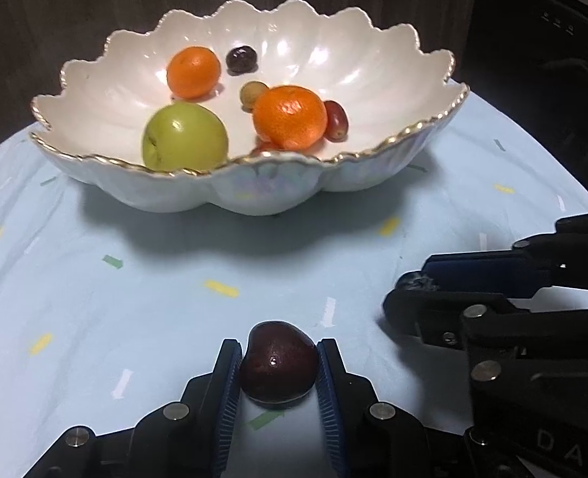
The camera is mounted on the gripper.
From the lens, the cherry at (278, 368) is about 10.2 cm away.
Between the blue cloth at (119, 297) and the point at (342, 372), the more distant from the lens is the blue cloth at (119, 297).
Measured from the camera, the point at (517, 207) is 18.4 cm away.
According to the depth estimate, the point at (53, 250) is 16.2 cm from the camera.
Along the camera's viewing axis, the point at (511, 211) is 18.2 cm out.
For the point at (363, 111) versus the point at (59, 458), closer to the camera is the point at (59, 458).
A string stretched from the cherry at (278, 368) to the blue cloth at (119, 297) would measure 9.3 cm.
